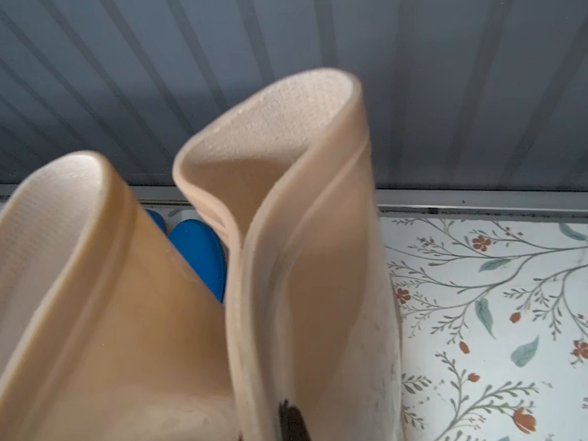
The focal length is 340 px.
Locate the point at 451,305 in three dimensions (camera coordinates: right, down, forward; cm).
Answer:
(14.7, 7.6, 32.3)

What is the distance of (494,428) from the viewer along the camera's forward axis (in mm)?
274

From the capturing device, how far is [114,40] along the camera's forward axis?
296 millimetres

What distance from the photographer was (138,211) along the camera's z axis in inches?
4.87

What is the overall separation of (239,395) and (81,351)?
0.065 m

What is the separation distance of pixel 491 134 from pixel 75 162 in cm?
33.3

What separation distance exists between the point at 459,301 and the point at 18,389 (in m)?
0.332

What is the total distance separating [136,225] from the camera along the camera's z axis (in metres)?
0.120

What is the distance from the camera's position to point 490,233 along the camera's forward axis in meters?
0.347

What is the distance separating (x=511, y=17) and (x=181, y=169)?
0.819 ft

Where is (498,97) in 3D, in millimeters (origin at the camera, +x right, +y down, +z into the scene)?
(165, -93, 286)

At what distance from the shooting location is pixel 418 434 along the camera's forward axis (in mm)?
282

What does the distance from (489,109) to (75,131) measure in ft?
1.511

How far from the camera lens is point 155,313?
0.422ft

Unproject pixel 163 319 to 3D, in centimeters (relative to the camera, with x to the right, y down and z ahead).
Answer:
(-5.4, 3.8, 13.4)

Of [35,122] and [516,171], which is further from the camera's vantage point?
[35,122]

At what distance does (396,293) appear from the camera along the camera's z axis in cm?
33.7

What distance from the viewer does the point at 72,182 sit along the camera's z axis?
0.361ft

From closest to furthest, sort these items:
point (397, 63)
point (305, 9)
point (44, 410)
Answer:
point (44, 410) → point (305, 9) → point (397, 63)

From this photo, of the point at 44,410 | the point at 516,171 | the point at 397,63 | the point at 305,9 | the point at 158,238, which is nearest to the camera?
the point at 44,410

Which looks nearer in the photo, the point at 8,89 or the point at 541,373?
the point at 541,373

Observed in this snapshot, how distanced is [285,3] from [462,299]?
0.924ft

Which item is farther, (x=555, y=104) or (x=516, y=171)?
(x=516, y=171)
